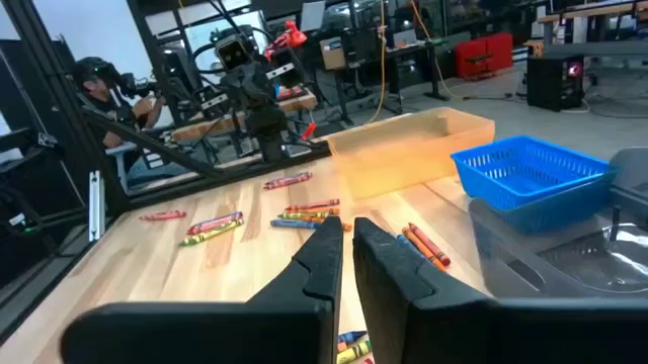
Operator: How far left or right should I steer the arm to line up with the blue crayon @ 298,223?
Robot: 1.9 inches to the left.
Operator: The orange wax crayon @ 408,233: nearer than 30 inches to the end effector's fingertips? Write 1 for yes and 0 for no.
Robot: 1
Operator: Compute the distance along the gripper's forward axis from the finger tips to the blue crayon @ 298,223.
Robot: 13.4 inches.
